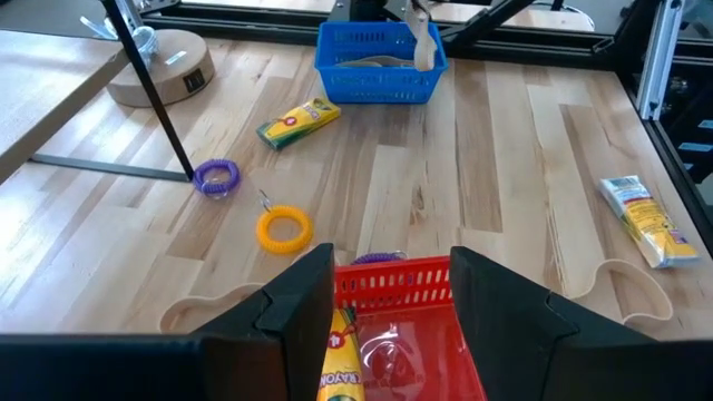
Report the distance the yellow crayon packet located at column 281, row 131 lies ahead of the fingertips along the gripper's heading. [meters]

0.310 m

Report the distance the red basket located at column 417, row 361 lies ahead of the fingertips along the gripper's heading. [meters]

0.112 m

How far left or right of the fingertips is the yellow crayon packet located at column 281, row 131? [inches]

left: 3.9 in

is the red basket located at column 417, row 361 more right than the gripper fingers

yes

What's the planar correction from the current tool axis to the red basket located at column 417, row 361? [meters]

right: 0.032 m, down: 0.144 m

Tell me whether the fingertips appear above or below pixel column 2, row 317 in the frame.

above

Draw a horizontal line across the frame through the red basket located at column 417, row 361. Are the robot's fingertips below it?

no

